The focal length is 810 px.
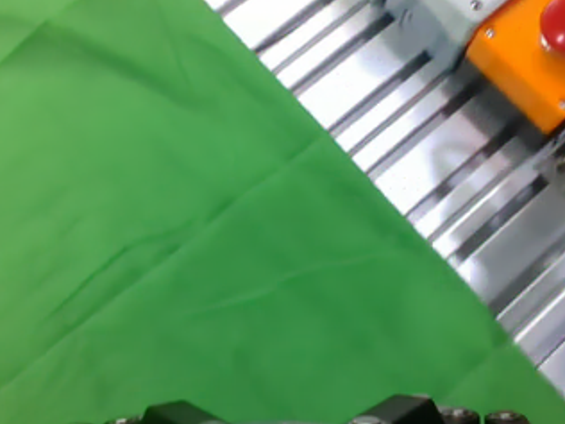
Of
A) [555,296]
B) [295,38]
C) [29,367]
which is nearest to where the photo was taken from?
[29,367]

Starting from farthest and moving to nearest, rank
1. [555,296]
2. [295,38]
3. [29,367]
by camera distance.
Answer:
[295,38] → [555,296] → [29,367]

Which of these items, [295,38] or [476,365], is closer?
[476,365]

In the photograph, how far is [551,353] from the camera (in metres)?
0.522

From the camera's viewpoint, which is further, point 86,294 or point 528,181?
point 528,181

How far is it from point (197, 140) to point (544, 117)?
0.746 feet

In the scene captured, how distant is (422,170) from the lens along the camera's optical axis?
0.549 m

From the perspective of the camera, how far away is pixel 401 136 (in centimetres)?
55.5

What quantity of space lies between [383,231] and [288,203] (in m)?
0.065

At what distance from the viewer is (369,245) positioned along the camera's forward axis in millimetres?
528

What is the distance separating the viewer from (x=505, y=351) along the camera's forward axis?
1.685ft

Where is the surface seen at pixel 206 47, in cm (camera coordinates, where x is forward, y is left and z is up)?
(55.4, 5.2, 11.3)

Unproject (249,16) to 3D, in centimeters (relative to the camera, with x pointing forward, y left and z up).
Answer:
(57.2, 2.4, 13.9)

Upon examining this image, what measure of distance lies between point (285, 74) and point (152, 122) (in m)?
0.098

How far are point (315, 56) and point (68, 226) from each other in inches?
8.05

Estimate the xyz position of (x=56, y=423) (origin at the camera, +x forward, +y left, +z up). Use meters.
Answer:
(0.490, 0.134, -0.125)

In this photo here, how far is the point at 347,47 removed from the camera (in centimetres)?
57.0

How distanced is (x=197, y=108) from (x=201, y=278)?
0.116 m

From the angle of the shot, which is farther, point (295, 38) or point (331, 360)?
point (295, 38)

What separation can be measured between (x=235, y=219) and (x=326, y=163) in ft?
0.235

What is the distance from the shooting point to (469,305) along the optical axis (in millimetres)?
520

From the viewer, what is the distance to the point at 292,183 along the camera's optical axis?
53.6 cm

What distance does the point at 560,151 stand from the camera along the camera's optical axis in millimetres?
547
